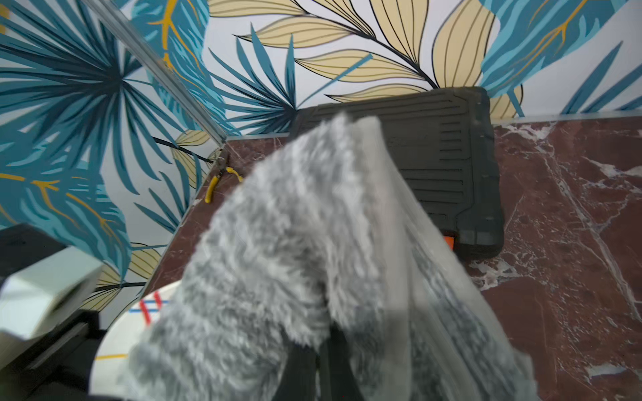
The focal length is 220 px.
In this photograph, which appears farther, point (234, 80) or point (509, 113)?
point (234, 80)

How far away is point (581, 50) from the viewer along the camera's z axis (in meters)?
0.332

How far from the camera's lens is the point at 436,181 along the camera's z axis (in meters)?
0.322

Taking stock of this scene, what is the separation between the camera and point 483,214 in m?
0.279

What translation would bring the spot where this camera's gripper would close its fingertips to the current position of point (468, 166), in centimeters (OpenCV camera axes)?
(21.4, -9.0, 22.1)

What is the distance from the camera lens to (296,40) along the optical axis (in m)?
0.436

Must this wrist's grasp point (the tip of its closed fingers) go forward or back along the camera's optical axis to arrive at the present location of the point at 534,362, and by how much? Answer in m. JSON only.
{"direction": "forward", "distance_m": 0.163}

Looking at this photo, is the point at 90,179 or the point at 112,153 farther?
the point at 112,153

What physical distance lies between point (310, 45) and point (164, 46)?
1.214ft

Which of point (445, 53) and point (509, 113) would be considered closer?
point (445, 53)

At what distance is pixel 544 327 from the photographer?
10.58 inches

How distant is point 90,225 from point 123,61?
1.168 feet

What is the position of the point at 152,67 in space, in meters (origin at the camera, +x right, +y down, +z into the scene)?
(-0.411, -0.305, 0.569)

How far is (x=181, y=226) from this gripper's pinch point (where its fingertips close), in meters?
0.604

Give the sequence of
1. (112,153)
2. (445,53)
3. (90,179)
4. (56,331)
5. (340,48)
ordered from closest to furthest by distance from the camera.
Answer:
(56,331), (445,53), (340,48), (90,179), (112,153)

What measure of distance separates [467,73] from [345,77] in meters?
0.222

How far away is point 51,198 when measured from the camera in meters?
0.433

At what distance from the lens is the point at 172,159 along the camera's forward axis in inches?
25.11

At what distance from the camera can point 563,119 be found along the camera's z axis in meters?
0.383

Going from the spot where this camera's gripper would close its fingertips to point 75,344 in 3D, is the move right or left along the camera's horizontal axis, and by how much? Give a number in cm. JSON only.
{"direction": "left", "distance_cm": 16.5}

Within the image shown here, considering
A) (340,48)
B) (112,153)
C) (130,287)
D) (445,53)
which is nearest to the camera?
(445,53)

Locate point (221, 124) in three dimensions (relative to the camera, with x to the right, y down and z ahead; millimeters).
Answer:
(-297, -215, 715)

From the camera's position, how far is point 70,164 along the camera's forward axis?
453mm

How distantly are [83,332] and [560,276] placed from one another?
1.642ft

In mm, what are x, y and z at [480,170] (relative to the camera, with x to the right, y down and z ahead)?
(225, -34, 307)

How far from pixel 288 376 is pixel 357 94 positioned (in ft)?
1.667

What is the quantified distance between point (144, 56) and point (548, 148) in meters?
0.853
